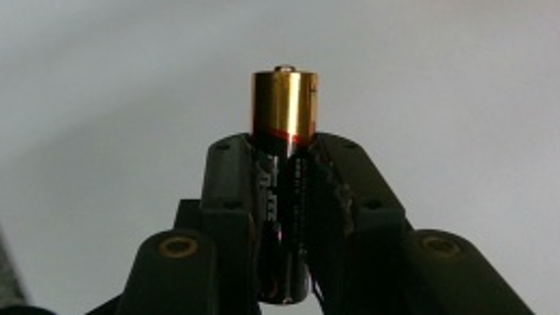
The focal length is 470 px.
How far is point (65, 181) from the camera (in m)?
0.246
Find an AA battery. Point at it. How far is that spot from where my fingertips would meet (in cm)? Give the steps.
Where the fingertips would meet: at (277, 189), depth ≈ 11.4 cm
AA battery: at (284, 125), depth ≈ 9.2 cm
Ahead = object depth - fingertip depth = 9.2 - 11.4 = -2.2 cm
Right of the fingertips ≈ -0.1 cm
Down from the fingertips ≈ -1.4 cm
Distance = √(ahead² + right² + down²) = √((-2.2)² + (-0.1)² + (-1.4)²) = 2.6 cm
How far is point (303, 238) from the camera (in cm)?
9.5
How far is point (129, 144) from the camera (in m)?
0.245
